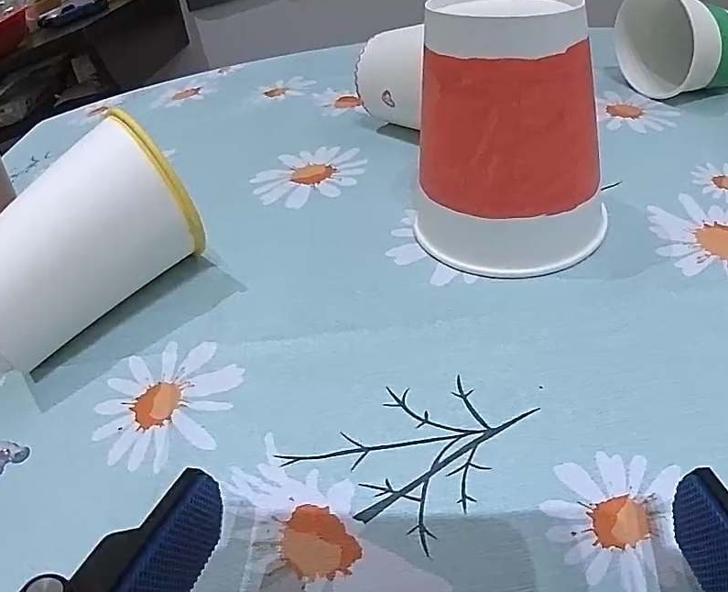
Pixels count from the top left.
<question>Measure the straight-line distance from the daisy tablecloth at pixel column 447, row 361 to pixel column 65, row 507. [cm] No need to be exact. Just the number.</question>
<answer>13</answer>
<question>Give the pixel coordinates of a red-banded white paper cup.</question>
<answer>column 507, row 146</answer>
